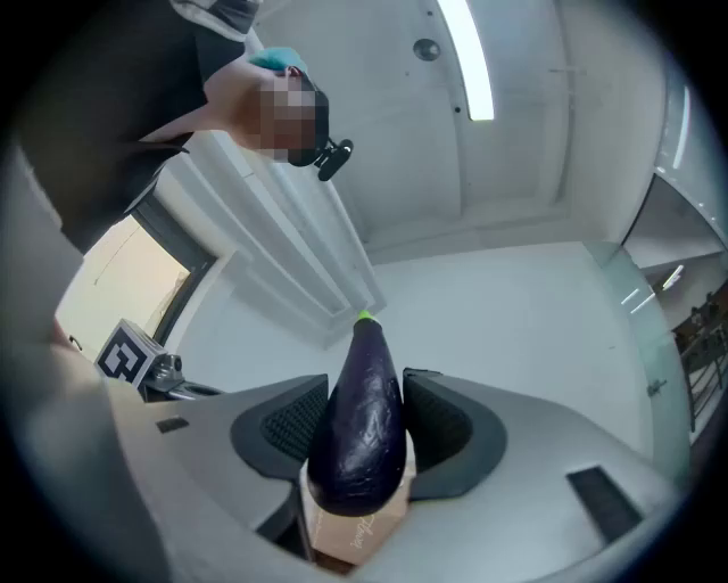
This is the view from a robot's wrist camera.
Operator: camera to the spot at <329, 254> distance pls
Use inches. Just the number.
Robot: 42.1
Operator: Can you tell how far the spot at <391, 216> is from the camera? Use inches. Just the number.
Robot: 86.9
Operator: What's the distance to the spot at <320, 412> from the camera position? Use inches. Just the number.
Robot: 3.6
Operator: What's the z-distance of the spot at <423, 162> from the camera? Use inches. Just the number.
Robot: 62.3
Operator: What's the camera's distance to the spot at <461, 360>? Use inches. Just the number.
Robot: 40.4
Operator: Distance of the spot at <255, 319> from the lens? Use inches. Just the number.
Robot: 35.5
